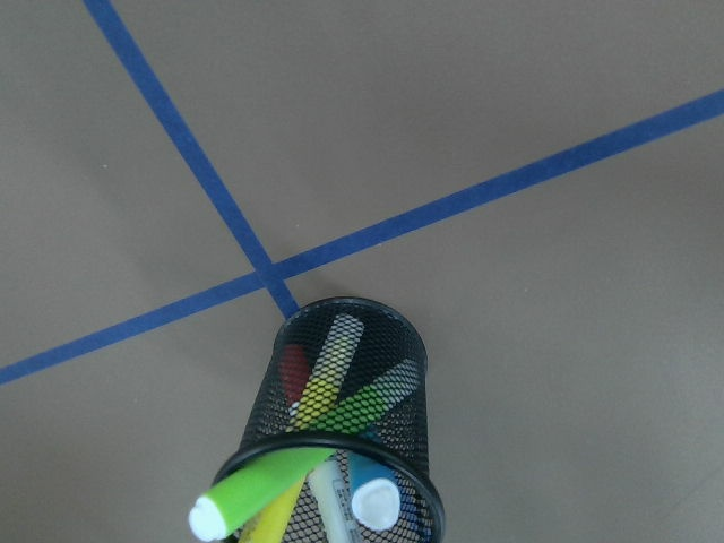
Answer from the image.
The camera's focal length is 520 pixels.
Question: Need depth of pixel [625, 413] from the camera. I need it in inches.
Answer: It's roughly 11.1 in from the lens.

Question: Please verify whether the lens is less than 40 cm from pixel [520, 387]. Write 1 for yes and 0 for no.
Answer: 1

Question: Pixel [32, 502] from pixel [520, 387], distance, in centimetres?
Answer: Looks like 34.3 cm.

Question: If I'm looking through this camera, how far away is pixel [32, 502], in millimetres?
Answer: It's roughly 365 mm from the lens.

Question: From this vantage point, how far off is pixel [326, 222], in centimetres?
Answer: 24.2 cm, roughly.

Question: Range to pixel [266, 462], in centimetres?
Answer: Depth: 18.7 cm.

